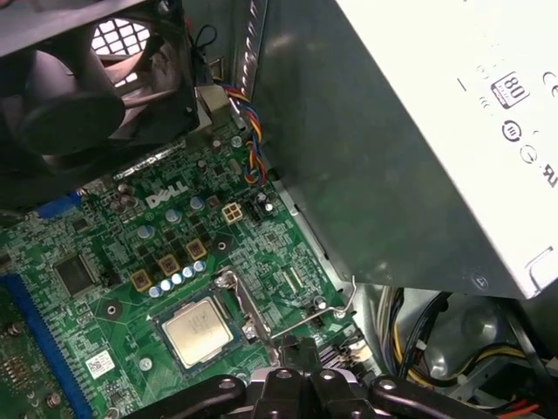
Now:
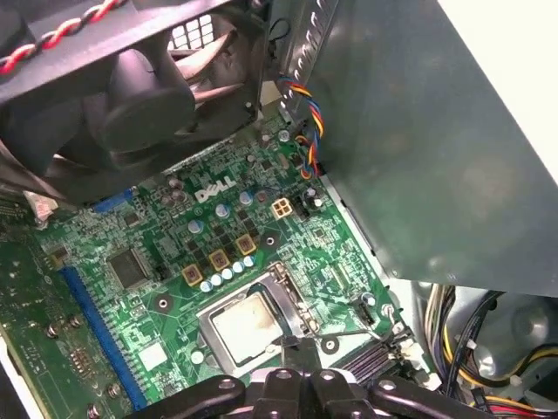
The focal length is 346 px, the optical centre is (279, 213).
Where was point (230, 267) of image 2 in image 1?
[180, 272]
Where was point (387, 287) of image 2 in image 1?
[340, 291]
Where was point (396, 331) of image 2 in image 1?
[347, 333]
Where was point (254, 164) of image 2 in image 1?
[206, 169]
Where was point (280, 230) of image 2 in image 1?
[232, 234]
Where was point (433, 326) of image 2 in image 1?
[384, 328]
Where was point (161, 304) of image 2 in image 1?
[110, 310]
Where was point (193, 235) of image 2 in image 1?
[143, 240]
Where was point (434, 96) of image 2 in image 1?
[352, 101]
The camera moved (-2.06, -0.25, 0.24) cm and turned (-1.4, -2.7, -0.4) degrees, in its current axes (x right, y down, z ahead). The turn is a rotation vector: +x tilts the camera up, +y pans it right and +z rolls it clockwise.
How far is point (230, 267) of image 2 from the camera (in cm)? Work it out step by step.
Match in image 1: (180, 272)
Lens distortion: small
With the camera's turn undone = (180, 272) rotated by (1.4, 2.7, 0.4) degrees = (197, 262)
Disparity in x = 197 - 230 = -33 px
Pixels from centre = 197 - 279 = -82 px
Depth = (focal length · move right - pixels from centre · move ahead) / disparity = (346 · (-2.06) - (-82) · 0.24) / (-33) = (-712.76 - (-19.68)) / (-33) = -693.08 / (-33) = 21.0 cm
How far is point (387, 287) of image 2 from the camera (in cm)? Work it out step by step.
Match in image 1: (340, 291)
Lens distortion: small
With the camera's turn undone = (340, 291) rotated by (1.4, 2.7, 0.4) degrees = (356, 283)
Disparity in x = 356 - 387 = -31 px
Pixels from centre = 356 - 279 = 77 px
Depth = (focal length · move right - pixels from centre · move ahead) / disparity = (346 · (-2.06) - 77 · 0.24) / (-31) = (-712.76 - 18.48) / (-31) = -731.24 / (-31) = 23.6 cm
